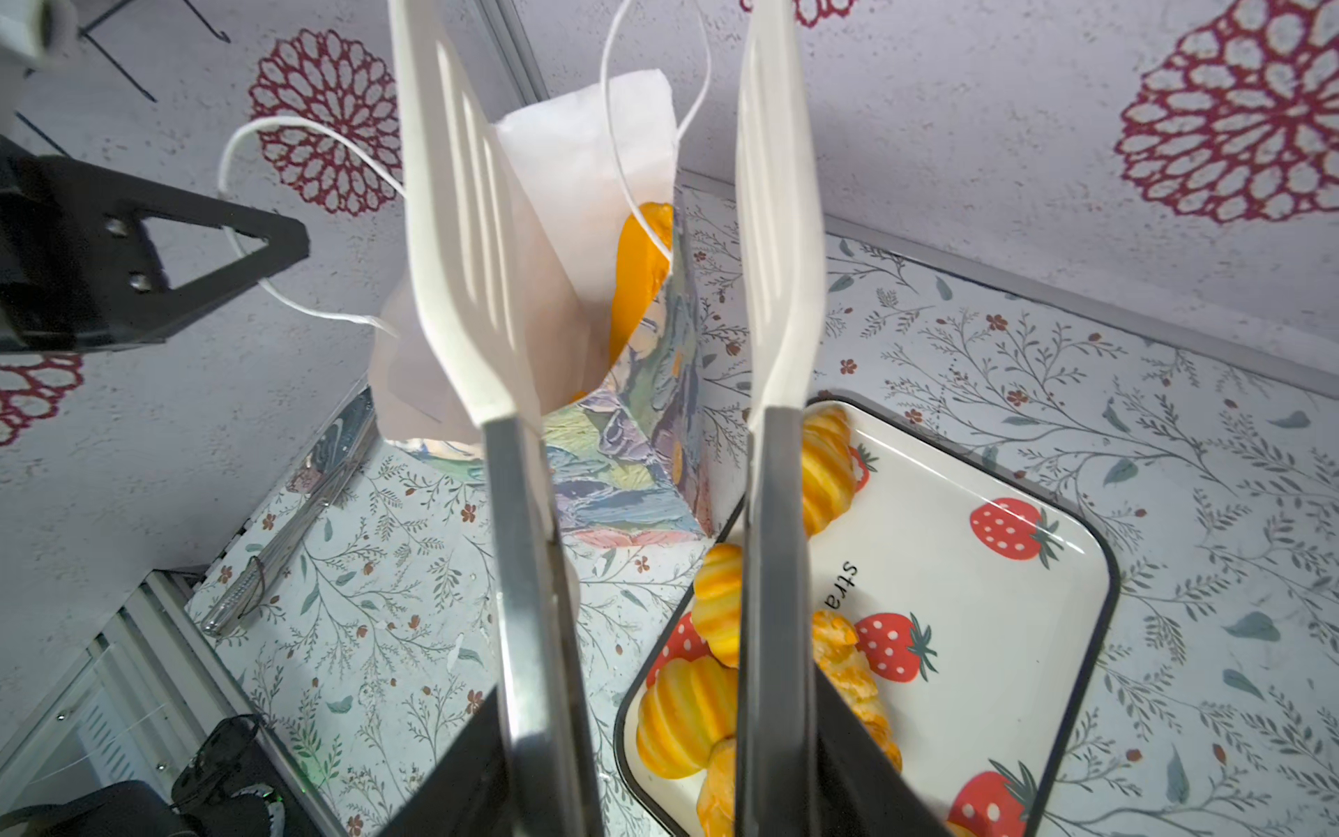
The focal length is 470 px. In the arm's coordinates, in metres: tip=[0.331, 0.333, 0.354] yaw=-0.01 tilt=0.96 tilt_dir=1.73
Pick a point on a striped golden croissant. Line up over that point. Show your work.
Striped golden croissant: at (690, 702)
Where the gripper would land: (751, 668)
Gap right in the picture ≈ -0.043 m
Gap up in the picture ≈ -0.019 m
Picture right, in the arm's axes = (cos(yaw), sin(yaw)) = (cos(-0.01), sin(-0.01)) = (1.000, -0.010)
Picture up, in the arm's axes = (-sin(yaw), cos(yaw)) = (0.010, 1.000)
Move = gap right × picture right + gap up × picture up = -0.043 × (1.000, -0.010) + (-0.019) × (0.010, 1.000) = (-0.043, -0.019) m
New position = tip + move = (0.331, 0.333) + (-0.043, -0.019) = (0.288, 0.314) m
Length of the move = √((-0.043)² + (-0.019)²) = 0.047 m
Lined up to begin with (within 0.02 m)? 0.047 ≥ 0.02, so no
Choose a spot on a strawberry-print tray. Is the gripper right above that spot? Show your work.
Strawberry-print tray: at (969, 579)
Where the gripper would land: (751, 668)
Gap right in the picture ≈ 0.178 m
Gap up in the picture ≈ 0.059 m
Picture right, in the arm's axes = (cos(yaw), sin(yaw)) = (cos(-0.01), sin(-0.01)) = (1.000, -0.010)
Picture up, in the arm's axes = (-sin(yaw), cos(yaw)) = (0.010, 1.000)
Move = gap right × picture right + gap up × picture up = 0.178 × (1.000, -0.010) + 0.059 × (0.010, 1.000) = (0.179, 0.057) m
New position = tip + move = (0.331, 0.333) + (0.179, 0.057) = (0.510, 0.390) m
Length of the move = √(0.179² + 0.057²) = 0.188 m
Lined up (within 0.02 m)? 0.188 ≥ 0.02, so no
